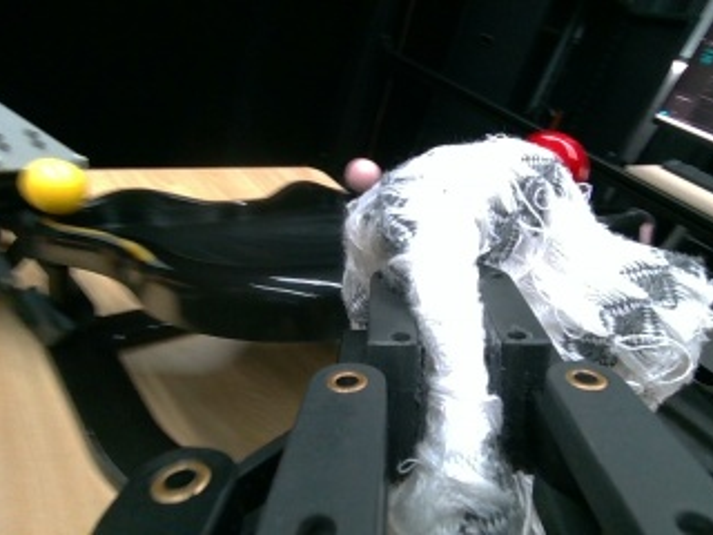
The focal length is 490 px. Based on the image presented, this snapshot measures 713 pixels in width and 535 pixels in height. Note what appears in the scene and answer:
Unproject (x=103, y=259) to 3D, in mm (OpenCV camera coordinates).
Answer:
(-132, -4, 264)

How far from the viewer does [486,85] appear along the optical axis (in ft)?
4.866

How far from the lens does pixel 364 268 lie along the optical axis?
101mm

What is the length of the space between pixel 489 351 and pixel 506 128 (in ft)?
4.121

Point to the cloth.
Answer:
(504, 224)

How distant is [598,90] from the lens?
1736 mm

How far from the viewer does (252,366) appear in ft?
1.301

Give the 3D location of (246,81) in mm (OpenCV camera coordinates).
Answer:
(-303, -518, 1373)

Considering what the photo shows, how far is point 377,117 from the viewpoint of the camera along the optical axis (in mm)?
1565

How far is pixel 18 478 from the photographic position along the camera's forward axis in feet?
0.924

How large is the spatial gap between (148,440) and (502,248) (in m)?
0.289

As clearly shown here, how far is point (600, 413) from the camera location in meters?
0.060

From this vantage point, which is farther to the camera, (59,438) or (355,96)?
(355,96)

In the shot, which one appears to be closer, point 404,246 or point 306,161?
point 404,246

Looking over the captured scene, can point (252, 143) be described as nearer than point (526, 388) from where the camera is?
No

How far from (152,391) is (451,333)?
324mm

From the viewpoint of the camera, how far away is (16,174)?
310 millimetres
